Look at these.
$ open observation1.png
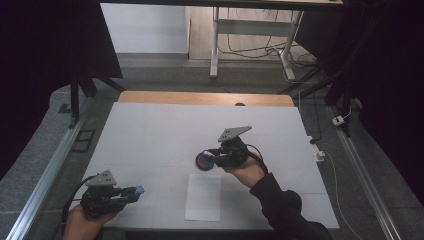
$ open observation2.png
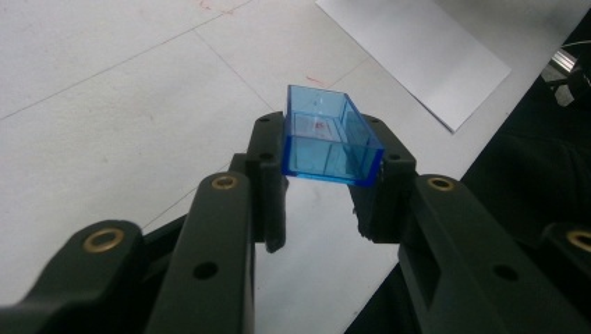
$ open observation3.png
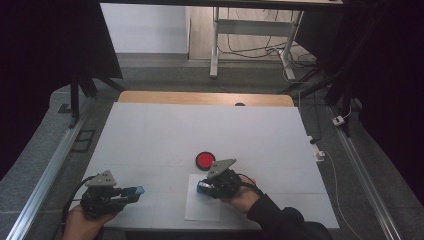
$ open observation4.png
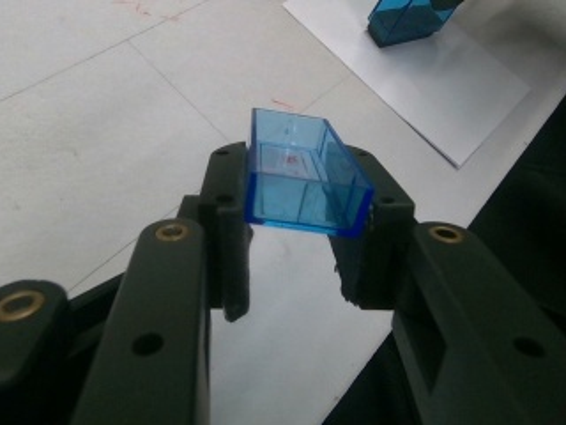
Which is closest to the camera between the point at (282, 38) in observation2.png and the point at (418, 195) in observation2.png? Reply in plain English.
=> Depth-wise, of the point at (282, 38) in observation2.png and the point at (418, 195) in observation2.png, the nearer is the point at (418, 195) in observation2.png.
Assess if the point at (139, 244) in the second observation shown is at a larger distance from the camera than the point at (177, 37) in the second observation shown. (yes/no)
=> No
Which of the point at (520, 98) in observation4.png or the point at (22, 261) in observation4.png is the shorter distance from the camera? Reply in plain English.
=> Of the point at (520, 98) in observation4.png and the point at (22, 261) in observation4.png, the one in front from the camera's view is the point at (22, 261) in observation4.png.
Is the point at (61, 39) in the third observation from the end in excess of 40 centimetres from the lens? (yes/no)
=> No
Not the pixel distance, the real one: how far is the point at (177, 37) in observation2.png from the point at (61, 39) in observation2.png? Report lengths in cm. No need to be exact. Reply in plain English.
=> A straight line from the point at (177, 37) in observation2.png to the point at (61, 39) in observation2.png would be 7 centimetres long.
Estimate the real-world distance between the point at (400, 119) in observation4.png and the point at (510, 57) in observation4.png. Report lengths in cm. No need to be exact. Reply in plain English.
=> A straight line from the point at (400, 119) in observation4.png to the point at (510, 57) in observation4.png would be 12 centimetres long.
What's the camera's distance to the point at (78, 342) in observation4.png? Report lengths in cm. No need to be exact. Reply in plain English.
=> The range from the camera to the point at (78, 342) in observation4.png is 6 centimetres.
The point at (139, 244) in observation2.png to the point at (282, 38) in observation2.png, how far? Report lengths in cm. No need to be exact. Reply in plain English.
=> Taking depth into account, the point at (139, 244) in observation2.png and the point at (282, 38) in observation2.png are 19 centimetres apart.
